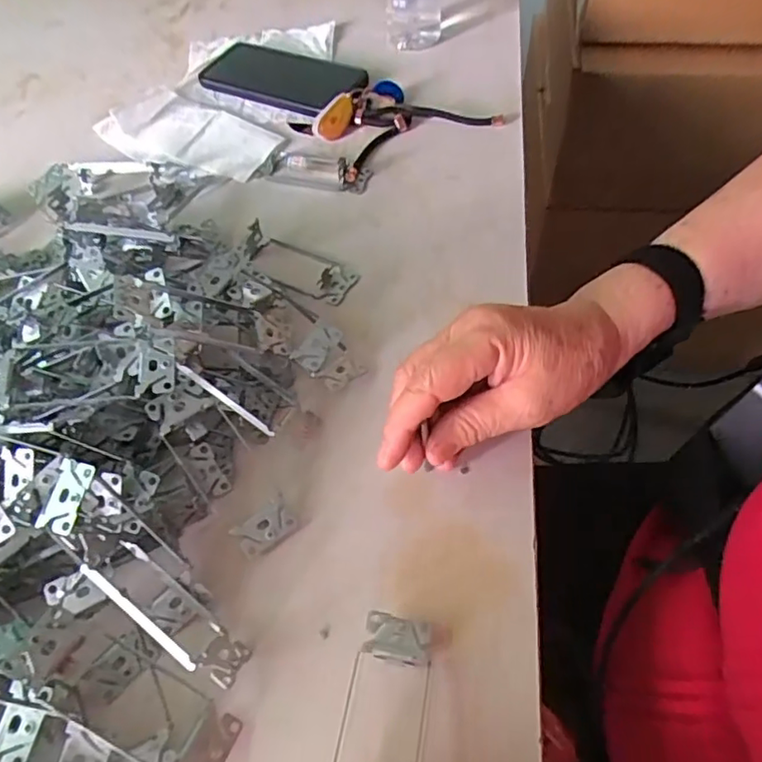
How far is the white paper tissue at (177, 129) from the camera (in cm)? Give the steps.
Endpoints: (111, 111), (258, 169)
True size ~ 14.8 cm
Size in pixels = sqrt((258 - 111)**2 + (169 - 111)**2) = 158 px
Focal length ~ 580 px
Depth = focal length * true size / size in pixels = 580 * 14.8 / 158 = 54.3 cm
